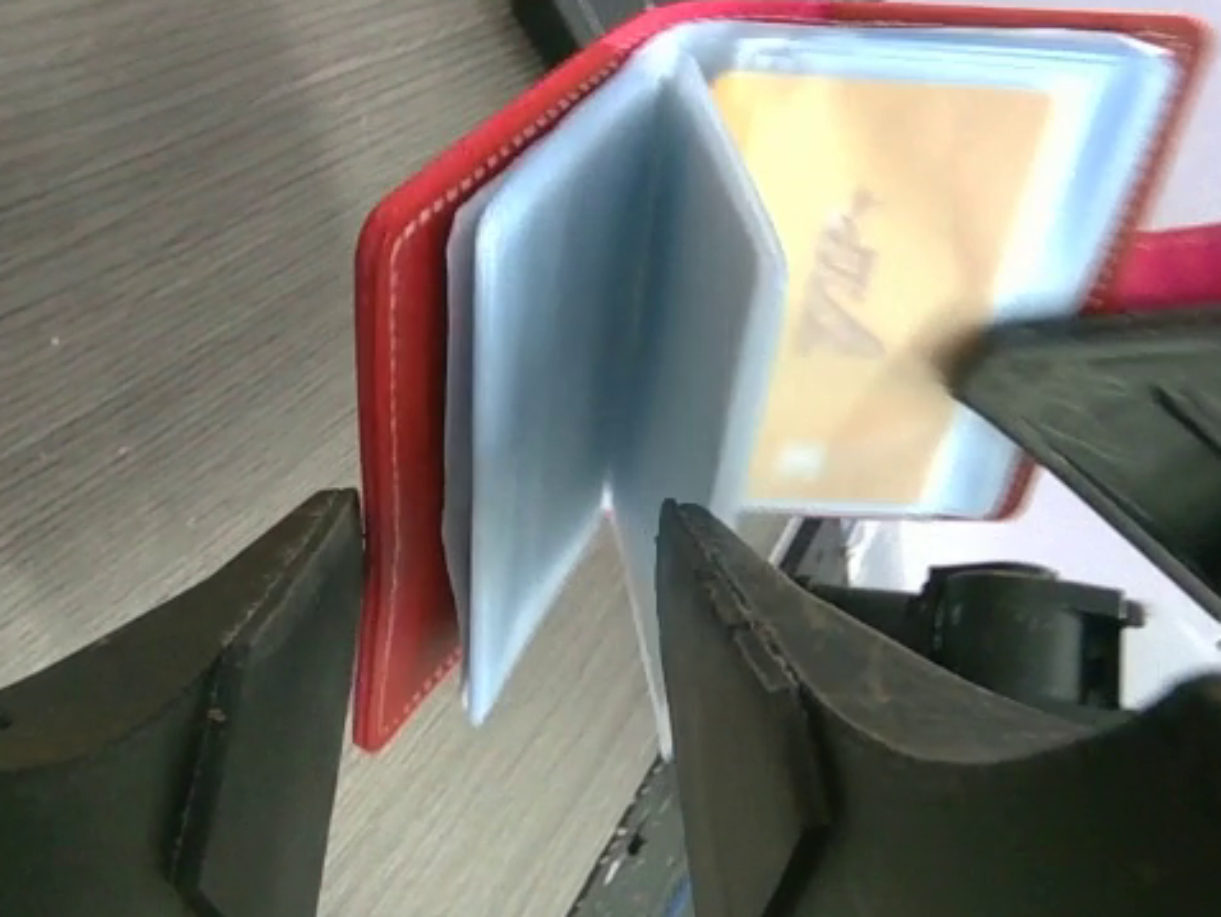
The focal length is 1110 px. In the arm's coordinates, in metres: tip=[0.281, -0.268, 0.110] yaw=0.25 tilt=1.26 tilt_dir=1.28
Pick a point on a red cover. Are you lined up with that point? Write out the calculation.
Red cover: pixel (407, 632)
Where the gripper would land if lowered straight down: (499, 514)
Error right in the image ≈ -0.006 m
Error up in the image ≈ -0.016 m
Image right, in the arm's axes = (cos(yaw), sin(yaw)) = (cos(0.25), sin(0.25)) = (0.969, 0.247)
Image up, in the arm's axes = (-sin(yaw), cos(yaw)) = (-0.247, 0.969)
Move = error right × image right + error up × image up = -0.006 × (0.969, 0.247) + (-0.016) × (-0.247, 0.969) = (-0.002, -0.017) m
Goal = tip + move = (0.281, -0.268) + (-0.002, -0.017) = (0.279, -0.285) m
Length of the move = √((-0.002)² + (-0.017)²) = 0.017 m
Lined up (within 0.02 m)? 0.017 < 0.02, so yes
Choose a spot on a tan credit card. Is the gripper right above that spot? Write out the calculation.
Tan credit card: pixel (887, 159)
Where the gripper would land if lowered straight down: (499, 514)
Error right in the image ≈ 0.045 m
Error up in the image ≈ 0.054 m
Image right, in the arm's axes = (cos(yaw), sin(yaw)) = (cos(0.25), sin(0.25)) = (0.969, 0.247)
Image up, in the arm's axes = (-sin(yaw), cos(yaw)) = (-0.247, 0.969)
Move = error right × image right + error up × image up = 0.045 × (0.969, 0.247) + 0.054 × (-0.247, 0.969) = (0.030, 0.063) m
Goal = tip + move = (0.281, -0.268) + (0.030, 0.063) = (0.311, -0.205) m
Length of the move = √(0.030² + 0.063²) = 0.070 m
Lined up (within 0.02 m)? 0.070 ≥ 0.02, so no
